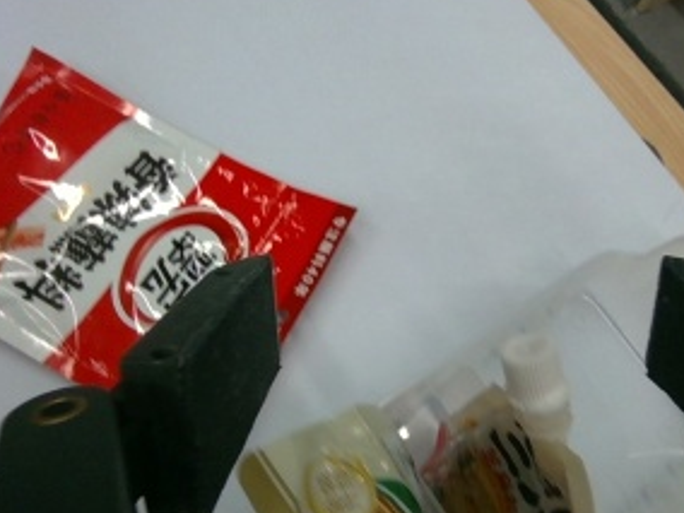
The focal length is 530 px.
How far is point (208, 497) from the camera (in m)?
0.07
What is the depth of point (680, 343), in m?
0.09
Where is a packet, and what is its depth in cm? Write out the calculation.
Pixel: (68, 234)
Edges: (51, 366), (171, 128)
Size in the image = √((171 - 51)² + (366 - 128)²) = 267 px
True size ≈ 15.7 cm
Distance from the camera = focal length × true size / size in the image = 530 × 15.7 / 267 = 31.2 cm
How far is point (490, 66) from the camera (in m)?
0.42
